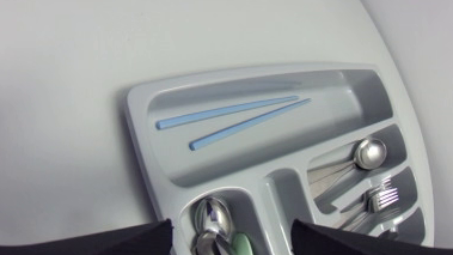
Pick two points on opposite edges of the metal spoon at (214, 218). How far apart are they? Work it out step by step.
Physical span ≈ 2.6 cm
Edge pixels: (211, 231), (219, 199)
Span in pixels = sqrt((219 - 211)^2 + (231 - 199)^2) = 33 px
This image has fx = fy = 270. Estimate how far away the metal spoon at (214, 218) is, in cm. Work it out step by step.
Distance from the camera = focal length * physical span / span in pixels = 270 * 2.6 / 33 = 21.3 cm
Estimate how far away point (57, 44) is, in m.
0.184
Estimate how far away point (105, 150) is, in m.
0.192
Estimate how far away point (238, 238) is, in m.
0.215
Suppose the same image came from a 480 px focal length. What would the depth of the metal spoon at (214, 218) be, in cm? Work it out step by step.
Distance from the camera = focal length * physical span / span in pixels = 480 * 2.6 / 33 = 37.8 cm
